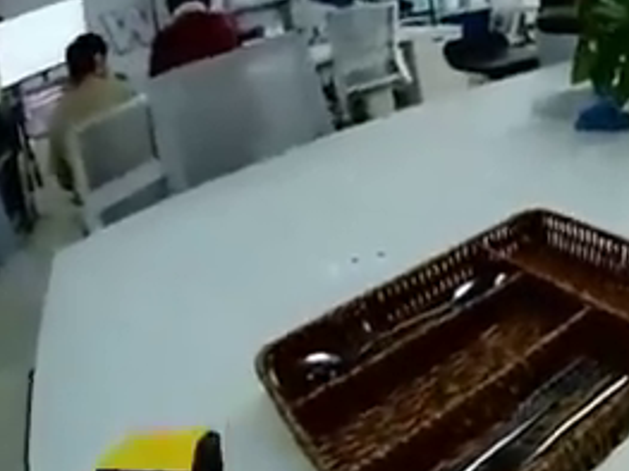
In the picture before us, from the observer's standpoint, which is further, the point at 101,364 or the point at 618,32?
the point at 618,32

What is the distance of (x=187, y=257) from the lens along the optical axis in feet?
2.576

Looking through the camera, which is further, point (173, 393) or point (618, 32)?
point (618, 32)

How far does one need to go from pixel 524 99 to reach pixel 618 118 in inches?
12.86

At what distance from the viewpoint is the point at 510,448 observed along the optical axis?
0.322 metres

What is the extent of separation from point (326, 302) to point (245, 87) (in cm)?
83.5

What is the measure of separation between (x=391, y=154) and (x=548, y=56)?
37.81 inches

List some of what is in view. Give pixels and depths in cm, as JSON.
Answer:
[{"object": "white table", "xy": [312, 225], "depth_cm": 75.6}, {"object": "spoon", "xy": [407, 316], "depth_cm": 48.9}]

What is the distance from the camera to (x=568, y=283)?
460mm

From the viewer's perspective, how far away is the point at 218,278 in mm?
692

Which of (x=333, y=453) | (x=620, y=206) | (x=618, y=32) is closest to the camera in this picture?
(x=333, y=453)

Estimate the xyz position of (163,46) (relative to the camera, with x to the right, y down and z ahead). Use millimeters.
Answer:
(-686, -744, 1967)

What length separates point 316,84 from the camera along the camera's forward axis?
129.3 cm

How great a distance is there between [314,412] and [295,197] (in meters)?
0.536

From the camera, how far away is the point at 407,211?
716mm

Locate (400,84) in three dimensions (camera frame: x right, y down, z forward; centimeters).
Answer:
(49.5, -91.0, 293.9)

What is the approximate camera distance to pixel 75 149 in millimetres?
1806

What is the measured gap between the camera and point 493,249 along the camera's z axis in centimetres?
51.4
